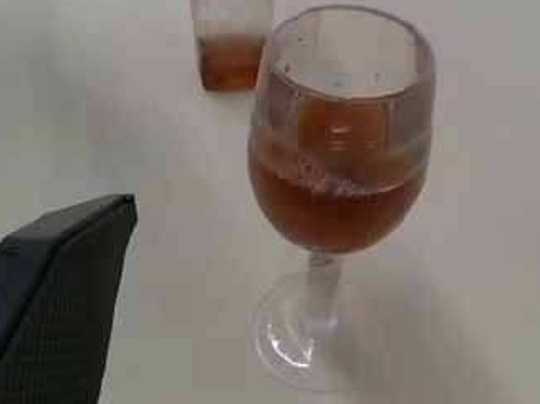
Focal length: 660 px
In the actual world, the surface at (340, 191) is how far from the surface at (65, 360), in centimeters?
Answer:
About 14.4 centimeters
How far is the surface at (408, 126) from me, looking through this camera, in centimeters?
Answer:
About 20.6 centimeters
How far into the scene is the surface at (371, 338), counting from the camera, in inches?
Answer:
About 13.2 inches
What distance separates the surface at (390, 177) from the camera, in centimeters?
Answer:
About 21.2 centimeters
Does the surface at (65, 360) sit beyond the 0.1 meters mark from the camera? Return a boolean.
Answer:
False
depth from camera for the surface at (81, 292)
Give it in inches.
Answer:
About 3.2 inches
